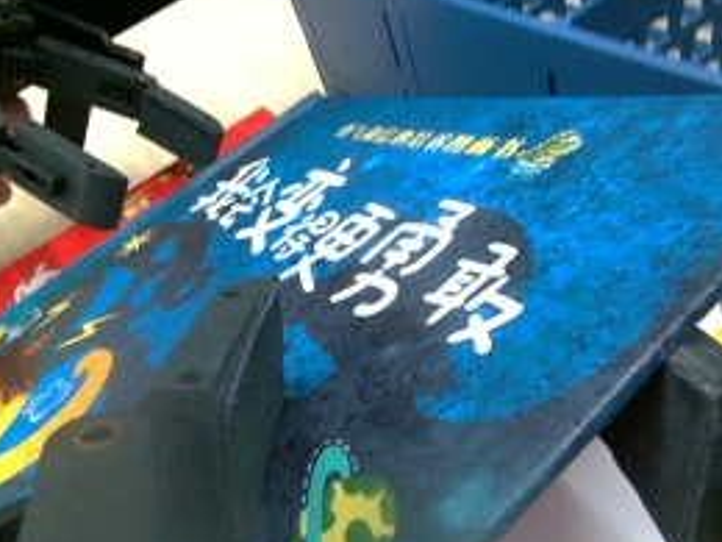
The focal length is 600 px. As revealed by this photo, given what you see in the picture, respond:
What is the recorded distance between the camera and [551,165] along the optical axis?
0.439 feet

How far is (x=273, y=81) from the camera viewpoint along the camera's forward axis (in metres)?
0.381

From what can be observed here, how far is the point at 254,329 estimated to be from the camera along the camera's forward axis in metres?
0.085

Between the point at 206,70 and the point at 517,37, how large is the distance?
0.959 feet

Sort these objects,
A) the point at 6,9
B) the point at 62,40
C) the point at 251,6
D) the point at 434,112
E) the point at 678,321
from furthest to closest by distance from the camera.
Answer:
the point at 251,6 > the point at 62,40 > the point at 6,9 > the point at 434,112 > the point at 678,321

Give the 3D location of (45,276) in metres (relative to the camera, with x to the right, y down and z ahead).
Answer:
(-0.135, 0.003, 0.262)

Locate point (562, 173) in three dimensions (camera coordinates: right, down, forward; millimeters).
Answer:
(43, -21, 127)

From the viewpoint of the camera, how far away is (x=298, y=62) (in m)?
0.388

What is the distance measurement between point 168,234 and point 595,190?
15.1 centimetres

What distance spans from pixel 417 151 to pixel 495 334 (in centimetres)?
10.2

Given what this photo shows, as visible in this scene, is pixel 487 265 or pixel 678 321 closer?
pixel 678 321

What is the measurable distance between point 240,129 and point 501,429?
244 millimetres

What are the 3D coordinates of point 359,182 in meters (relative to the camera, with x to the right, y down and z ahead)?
(0.000, -0.026, 0.181)

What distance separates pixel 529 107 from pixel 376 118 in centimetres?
6.2

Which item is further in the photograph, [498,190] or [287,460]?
[498,190]

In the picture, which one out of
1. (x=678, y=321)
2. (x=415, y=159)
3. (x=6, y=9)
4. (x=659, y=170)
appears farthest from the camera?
(x=6, y=9)

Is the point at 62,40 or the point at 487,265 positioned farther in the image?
the point at 62,40

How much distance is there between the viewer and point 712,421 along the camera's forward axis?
6.7 centimetres

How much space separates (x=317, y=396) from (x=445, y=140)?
0.346 feet

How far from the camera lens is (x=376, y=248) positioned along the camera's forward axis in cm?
14.1

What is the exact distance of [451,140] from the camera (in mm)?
177

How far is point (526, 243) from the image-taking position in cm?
10.6

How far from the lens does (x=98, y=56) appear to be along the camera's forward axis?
10.72 inches
